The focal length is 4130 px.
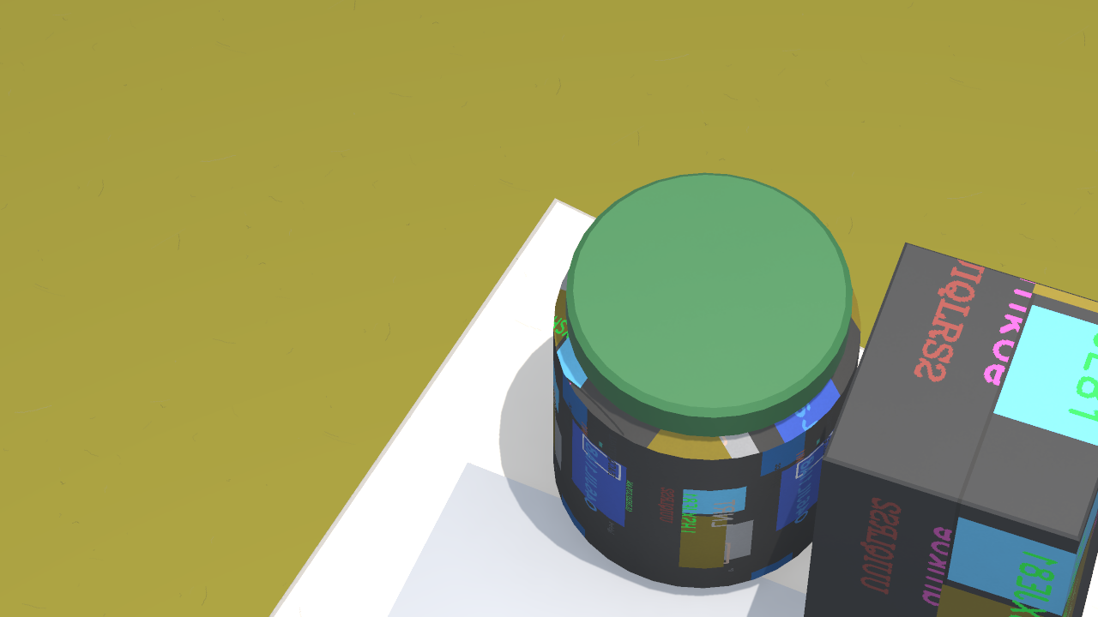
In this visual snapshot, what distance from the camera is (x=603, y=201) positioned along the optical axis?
216.0cm

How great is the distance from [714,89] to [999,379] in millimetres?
1156

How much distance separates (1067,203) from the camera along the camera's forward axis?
2.16 meters

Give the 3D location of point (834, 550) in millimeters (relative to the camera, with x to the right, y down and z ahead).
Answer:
(74, 63, 1076)

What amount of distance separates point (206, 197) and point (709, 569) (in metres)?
0.98

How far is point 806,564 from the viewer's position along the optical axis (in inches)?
48.93

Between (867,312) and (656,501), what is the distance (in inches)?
37.31

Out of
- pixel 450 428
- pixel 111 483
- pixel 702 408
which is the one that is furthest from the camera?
pixel 111 483

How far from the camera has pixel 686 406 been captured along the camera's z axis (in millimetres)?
1149

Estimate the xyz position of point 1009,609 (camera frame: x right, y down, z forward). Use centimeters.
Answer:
(11.9, 7.8, 106.9)

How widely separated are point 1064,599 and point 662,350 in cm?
15.7

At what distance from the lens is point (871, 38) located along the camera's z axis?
2214mm

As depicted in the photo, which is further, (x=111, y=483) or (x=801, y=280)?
(x=111, y=483)

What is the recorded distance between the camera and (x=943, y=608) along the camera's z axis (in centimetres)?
108.1

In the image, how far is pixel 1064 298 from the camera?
3.484 feet

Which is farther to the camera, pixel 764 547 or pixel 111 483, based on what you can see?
pixel 111 483

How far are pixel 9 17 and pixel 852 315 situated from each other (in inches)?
43.89

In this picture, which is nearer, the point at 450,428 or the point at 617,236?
the point at 617,236

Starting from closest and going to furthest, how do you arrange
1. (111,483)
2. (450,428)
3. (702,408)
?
1. (702,408)
2. (450,428)
3. (111,483)

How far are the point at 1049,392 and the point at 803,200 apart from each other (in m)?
1.12

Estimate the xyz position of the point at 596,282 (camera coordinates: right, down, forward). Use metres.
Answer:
(0.013, -0.007, 1.170)

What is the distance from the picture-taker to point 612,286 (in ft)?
3.83

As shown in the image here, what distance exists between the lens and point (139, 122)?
2186 mm
